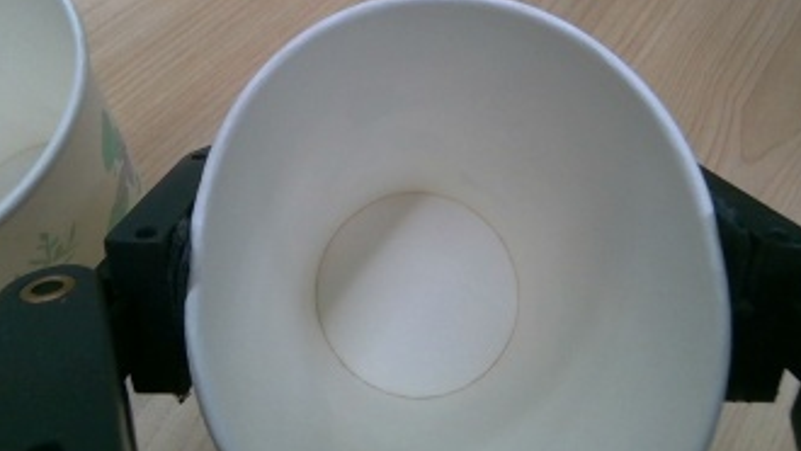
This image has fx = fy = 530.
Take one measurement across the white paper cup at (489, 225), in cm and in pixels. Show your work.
True size ≈ 7.1 cm
Opposite edges: (195, 225), (712, 225)
Apparent size = 712 - 195 = 517 px
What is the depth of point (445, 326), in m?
0.122
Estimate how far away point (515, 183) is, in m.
0.109
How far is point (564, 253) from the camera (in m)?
0.099
